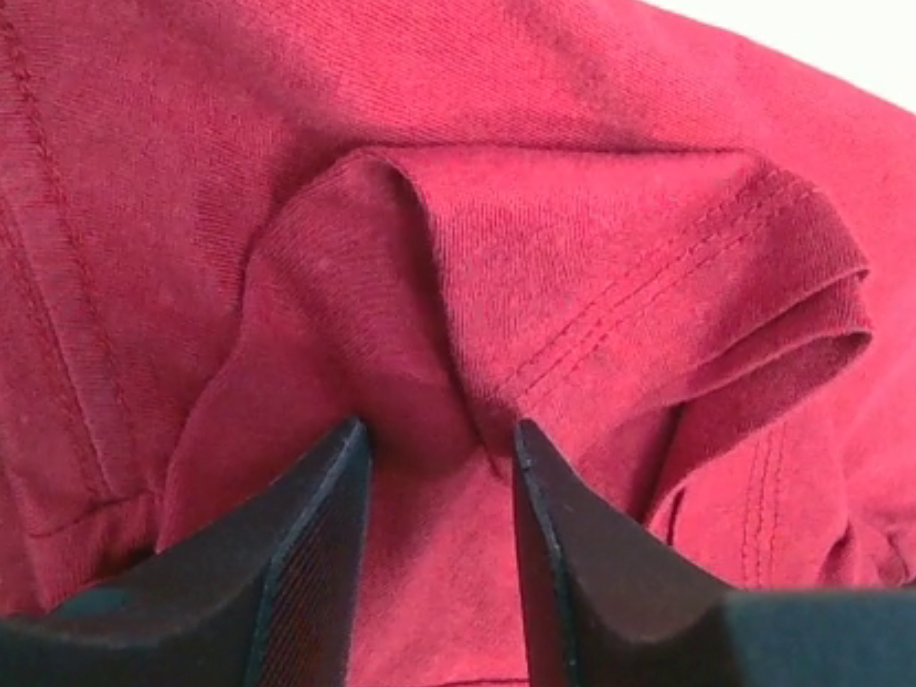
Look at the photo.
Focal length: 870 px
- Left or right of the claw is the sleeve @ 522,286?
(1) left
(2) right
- (2) right
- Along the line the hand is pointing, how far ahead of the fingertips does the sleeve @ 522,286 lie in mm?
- 10 mm
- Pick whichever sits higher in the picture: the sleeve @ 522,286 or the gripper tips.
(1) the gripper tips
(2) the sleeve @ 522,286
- (2) the sleeve @ 522,286
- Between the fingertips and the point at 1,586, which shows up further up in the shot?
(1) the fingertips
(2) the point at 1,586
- (1) the fingertips
